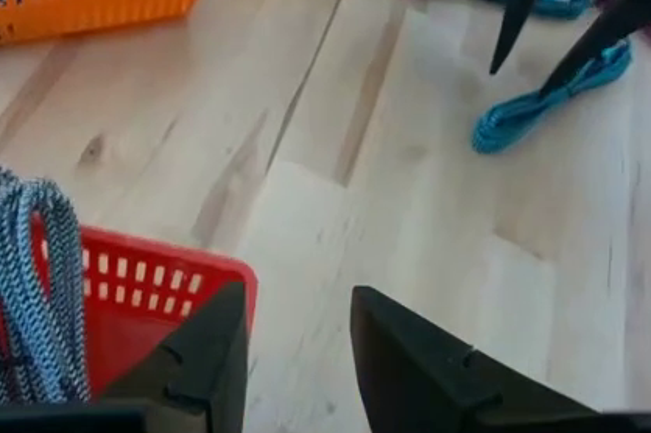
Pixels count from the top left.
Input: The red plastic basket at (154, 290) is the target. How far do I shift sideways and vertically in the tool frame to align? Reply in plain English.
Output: You'd move 0.053 m left and 0.040 m down.
